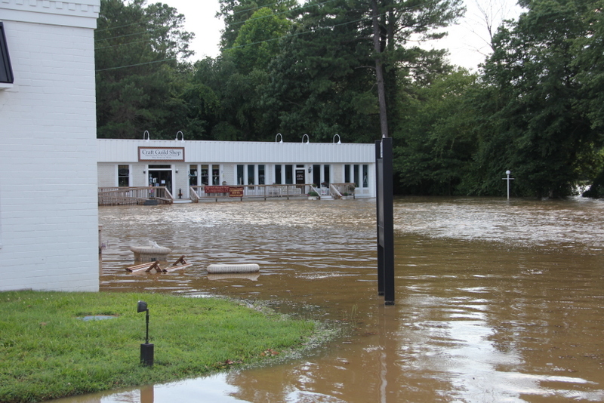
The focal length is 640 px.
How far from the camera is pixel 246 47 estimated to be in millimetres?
75625

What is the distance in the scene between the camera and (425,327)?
27.4ft

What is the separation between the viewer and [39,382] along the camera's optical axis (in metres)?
5.63

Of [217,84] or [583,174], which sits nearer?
[583,174]

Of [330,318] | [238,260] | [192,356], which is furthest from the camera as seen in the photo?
[238,260]

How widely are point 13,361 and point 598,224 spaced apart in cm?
2231

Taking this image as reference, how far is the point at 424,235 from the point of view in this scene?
2009 cm

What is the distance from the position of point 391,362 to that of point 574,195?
4782cm

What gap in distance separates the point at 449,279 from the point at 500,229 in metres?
10.9

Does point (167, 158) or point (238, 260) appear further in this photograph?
point (167, 158)

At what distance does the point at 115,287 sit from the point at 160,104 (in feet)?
175

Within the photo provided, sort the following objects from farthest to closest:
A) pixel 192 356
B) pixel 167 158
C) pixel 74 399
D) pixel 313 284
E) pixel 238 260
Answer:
pixel 167 158 > pixel 238 260 > pixel 313 284 > pixel 192 356 > pixel 74 399

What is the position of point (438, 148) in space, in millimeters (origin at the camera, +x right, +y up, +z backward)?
(11542, 4508, -54562)

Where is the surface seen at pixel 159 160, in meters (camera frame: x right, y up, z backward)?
(-9.95, 2.88, -45.03)

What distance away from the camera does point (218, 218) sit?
28.2m

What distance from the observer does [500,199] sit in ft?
153

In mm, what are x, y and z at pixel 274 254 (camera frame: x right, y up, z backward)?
(-683, -1319, -15969)

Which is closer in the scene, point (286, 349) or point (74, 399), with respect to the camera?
point (74, 399)

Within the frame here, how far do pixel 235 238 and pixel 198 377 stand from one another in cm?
1362

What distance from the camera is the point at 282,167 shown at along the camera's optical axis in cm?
5069

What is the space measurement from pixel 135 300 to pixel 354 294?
141 inches

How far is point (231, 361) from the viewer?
657cm

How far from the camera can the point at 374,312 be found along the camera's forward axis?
9.27 meters
